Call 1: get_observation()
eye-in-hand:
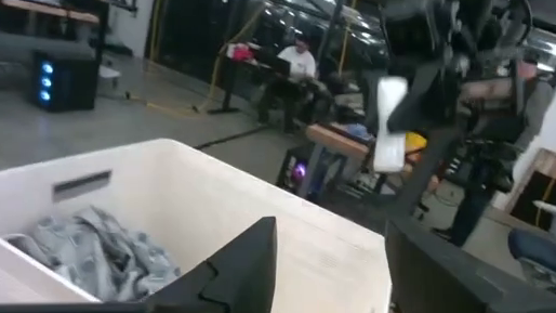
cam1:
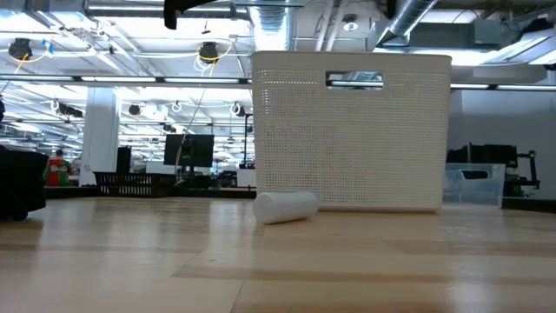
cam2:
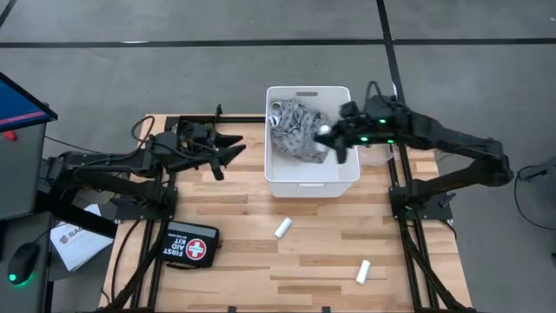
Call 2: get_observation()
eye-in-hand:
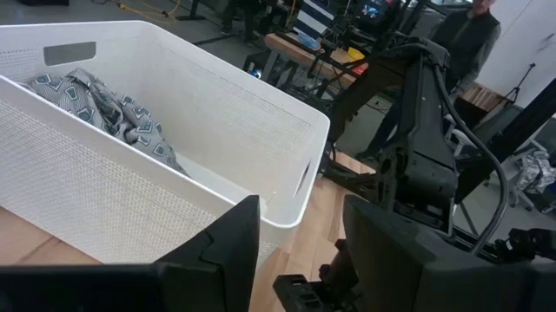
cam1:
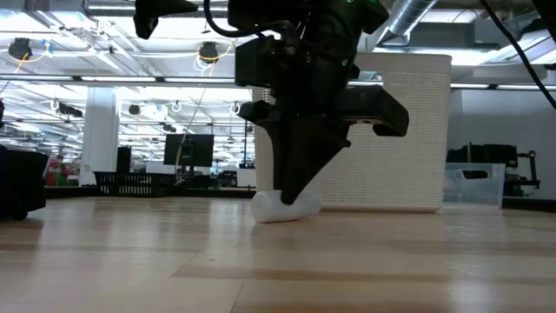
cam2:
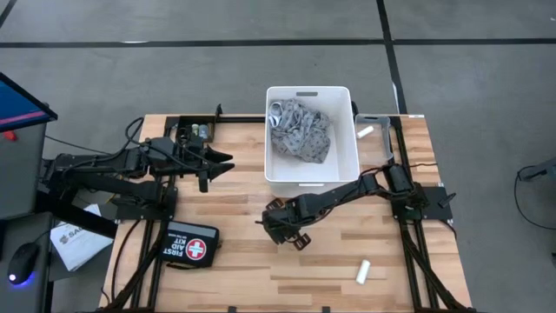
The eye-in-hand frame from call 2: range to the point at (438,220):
0.28 m
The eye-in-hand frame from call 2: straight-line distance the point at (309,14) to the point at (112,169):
2.50 m
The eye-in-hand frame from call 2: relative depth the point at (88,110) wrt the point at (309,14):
-2.05 m
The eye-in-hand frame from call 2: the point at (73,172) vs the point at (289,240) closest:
the point at (73,172)
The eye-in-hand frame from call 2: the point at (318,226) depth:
0.59 m
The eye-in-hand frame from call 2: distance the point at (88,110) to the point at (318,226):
0.45 m
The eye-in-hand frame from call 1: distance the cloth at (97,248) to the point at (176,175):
0.21 m
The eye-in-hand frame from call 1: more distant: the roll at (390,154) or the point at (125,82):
the point at (125,82)
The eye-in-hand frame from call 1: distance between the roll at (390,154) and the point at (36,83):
3.71 m
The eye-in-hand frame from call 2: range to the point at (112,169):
0.26 m
